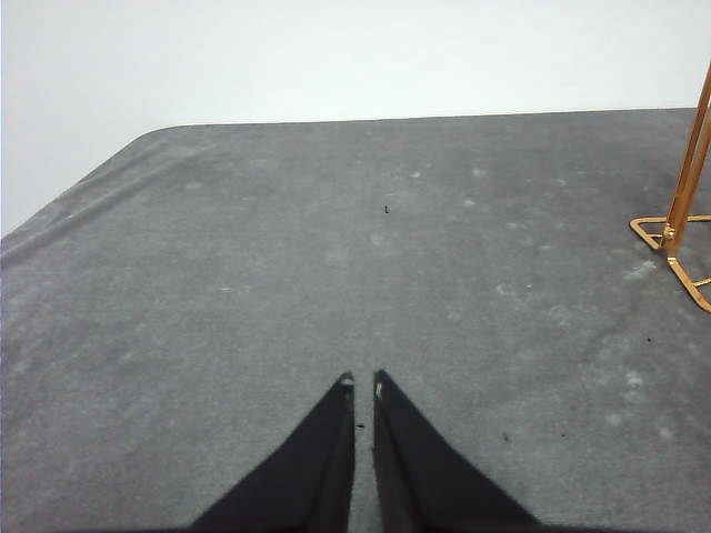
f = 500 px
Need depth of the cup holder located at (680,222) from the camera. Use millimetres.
About 355 millimetres.
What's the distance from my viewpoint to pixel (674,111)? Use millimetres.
About 654 millimetres.
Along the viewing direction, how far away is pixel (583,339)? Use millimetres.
About 307 millimetres.
